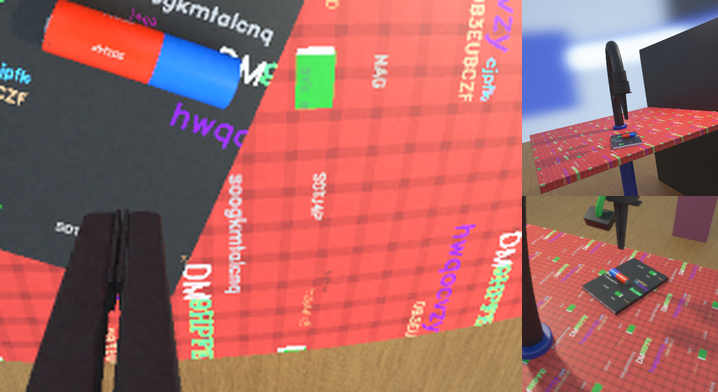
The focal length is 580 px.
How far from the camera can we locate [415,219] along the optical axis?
26.9 cm

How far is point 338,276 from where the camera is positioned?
0.920ft

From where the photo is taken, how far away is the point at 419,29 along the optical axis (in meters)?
0.217

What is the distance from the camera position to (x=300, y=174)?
0.245 metres

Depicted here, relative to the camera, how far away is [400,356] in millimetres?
1551

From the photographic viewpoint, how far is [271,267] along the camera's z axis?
0.889 feet
